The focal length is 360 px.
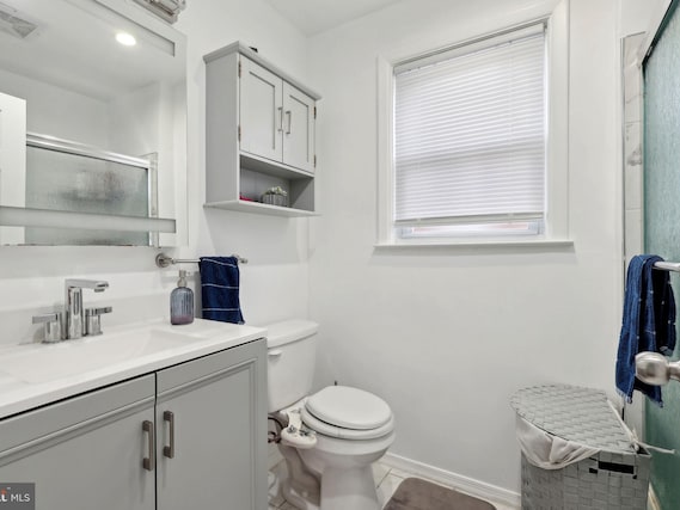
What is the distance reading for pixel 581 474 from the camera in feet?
4.03

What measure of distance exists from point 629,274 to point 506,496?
3.97 feet

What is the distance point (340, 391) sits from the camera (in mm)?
1739

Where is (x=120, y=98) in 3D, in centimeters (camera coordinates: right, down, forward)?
(-82, -58, 132)

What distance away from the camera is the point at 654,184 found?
4.20 ft

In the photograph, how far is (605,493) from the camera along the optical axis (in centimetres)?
121

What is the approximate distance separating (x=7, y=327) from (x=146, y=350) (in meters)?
0.38

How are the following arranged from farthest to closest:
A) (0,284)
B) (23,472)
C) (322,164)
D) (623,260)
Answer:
(322,164) → (623,260) → (0,284) → (23,472)

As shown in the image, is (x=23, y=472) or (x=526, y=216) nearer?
(x=23, y=472)

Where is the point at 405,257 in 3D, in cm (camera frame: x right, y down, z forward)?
(35, 1, 195)

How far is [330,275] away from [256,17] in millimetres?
1481

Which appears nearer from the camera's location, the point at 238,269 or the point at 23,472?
the point at 23,472

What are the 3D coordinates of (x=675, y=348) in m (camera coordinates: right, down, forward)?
(0.98, 0.27, 1.06)

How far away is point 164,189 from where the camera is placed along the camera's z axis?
4.75 ft

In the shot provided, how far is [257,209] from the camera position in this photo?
175cm

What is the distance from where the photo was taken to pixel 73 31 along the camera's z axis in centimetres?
120

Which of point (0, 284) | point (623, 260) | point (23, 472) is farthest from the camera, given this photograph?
point (623, 260)

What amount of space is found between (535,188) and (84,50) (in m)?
1.90

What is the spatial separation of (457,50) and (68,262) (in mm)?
1952

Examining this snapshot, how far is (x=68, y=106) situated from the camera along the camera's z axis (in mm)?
1192

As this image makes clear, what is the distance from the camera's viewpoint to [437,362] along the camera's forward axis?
1.87m

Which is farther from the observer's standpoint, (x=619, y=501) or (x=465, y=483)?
(x=465, y=483)

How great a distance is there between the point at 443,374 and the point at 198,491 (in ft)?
4.11
